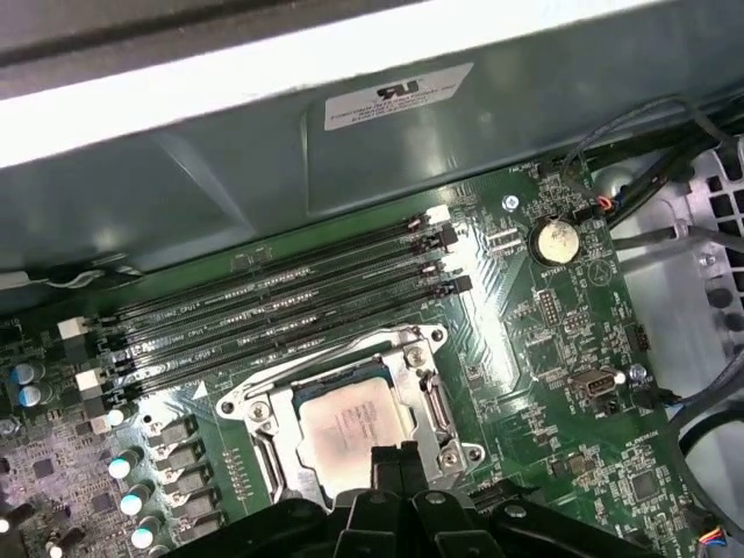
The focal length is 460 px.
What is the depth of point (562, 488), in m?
0.210
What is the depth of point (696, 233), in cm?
23.6
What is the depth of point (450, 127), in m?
0.125
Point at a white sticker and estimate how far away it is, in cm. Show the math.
Position in the image: (414, 92)
Endpoints: (326, 115), (464, 78)
Apparent size = √((464 − 326)² + (115 − 78)²) = 143 px
Physical size ≈ 3.0 cm
Distance from the camera = focal length × physical size / apparent size = 460 × 3.0 / 143 = 9.7 cm
